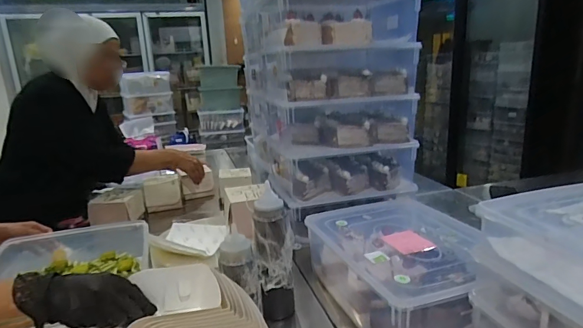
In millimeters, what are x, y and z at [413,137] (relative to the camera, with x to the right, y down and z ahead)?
(314, -69, 991)

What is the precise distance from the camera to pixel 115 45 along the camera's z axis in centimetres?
130.2

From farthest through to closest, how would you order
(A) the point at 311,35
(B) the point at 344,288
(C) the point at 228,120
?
(C) the point at 228,120 → (A) the point at 311,35 → (B) the point at 344,288

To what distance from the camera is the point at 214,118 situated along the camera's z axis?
240.4 cm

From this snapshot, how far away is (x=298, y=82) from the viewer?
0.918 meters

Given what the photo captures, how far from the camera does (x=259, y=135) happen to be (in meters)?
1.370

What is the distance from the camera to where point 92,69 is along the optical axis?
129.0cm

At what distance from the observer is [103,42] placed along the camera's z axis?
1273mm

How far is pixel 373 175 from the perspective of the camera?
3.338 ft

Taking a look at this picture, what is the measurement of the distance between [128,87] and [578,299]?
2429 mm

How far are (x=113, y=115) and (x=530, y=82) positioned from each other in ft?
8.819

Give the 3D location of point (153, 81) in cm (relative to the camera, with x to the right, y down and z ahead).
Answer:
(-86.3, -51.9, 241.0)

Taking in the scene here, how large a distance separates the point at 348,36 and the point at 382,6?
217mm

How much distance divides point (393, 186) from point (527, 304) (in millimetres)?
558

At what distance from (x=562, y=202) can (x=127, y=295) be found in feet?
1.988

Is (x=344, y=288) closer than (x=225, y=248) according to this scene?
No

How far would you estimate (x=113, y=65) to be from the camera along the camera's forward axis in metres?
1.336

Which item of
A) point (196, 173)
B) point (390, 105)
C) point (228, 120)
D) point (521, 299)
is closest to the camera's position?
point (521, 299)

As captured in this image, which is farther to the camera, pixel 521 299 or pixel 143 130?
pixel 143 130

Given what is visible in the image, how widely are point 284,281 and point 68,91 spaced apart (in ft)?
3.306

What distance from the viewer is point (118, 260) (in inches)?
32.38

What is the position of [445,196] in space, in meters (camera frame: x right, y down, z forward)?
(0.498, 0.106, 1.248)

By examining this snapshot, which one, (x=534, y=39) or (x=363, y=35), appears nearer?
(x=363, y=35)
